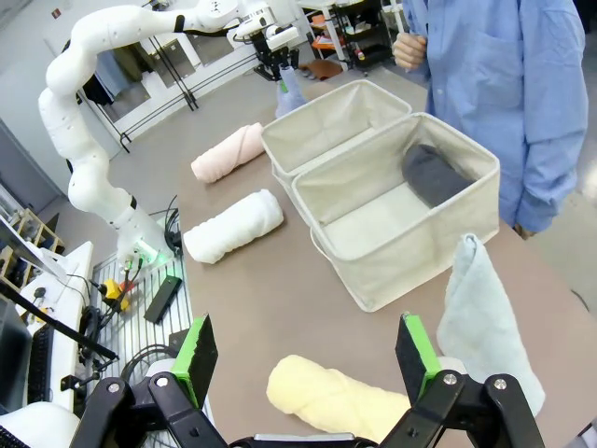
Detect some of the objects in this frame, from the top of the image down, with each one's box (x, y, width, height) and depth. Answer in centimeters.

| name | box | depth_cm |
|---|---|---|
| light blue towel | [275, 66, 32, 53] | 83.1 |
| beige fabric storage bin | [262, 80, 149, 125] | 77.7 |
| beige fabric storage bin | [292, 113, 207, 199] | 41.7 |
| rolled pink towel | [191, 123, 73, 60] | 88.4 |
| dark gray towel | [401, 145, 72, 62] | 55.1 |
| rolled white towel | [184, 189, 100, 75] | 66.8 |
| light blue towel | [437, 234, 109, 181] | 32.4 |
| black keyboard | [27, 325, 27, 78] | 79.7 |
| rolled yellow towel | [267, 355, 143, 88] | 37.9 |

